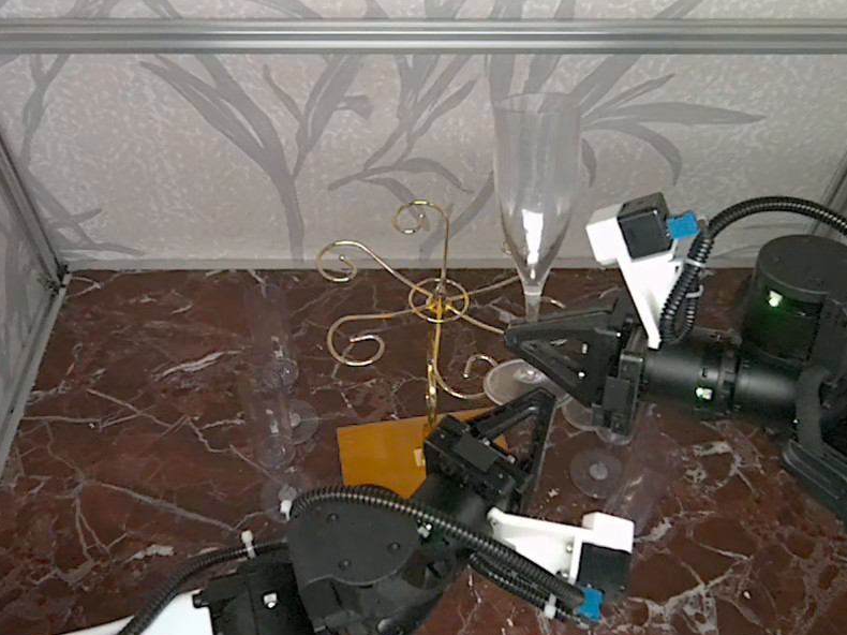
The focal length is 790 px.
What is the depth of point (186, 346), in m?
1.142
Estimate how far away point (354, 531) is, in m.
0.421
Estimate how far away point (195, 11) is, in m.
0.969
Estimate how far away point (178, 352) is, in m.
1.129
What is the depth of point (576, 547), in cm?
48.8
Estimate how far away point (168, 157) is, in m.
1.126
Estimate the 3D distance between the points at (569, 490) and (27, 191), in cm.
86.5
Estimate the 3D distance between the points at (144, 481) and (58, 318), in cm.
32.9
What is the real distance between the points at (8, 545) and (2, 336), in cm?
34.0
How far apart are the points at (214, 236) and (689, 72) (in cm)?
73.0
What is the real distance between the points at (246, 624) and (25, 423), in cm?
72.0
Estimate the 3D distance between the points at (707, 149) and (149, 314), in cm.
85.0
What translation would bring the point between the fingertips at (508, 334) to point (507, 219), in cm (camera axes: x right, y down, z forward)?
-0.8, -7.7, -5.1
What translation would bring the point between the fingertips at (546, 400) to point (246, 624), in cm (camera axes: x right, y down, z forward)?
-19.7, 12.4, -10.3
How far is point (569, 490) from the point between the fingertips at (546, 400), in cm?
45.9
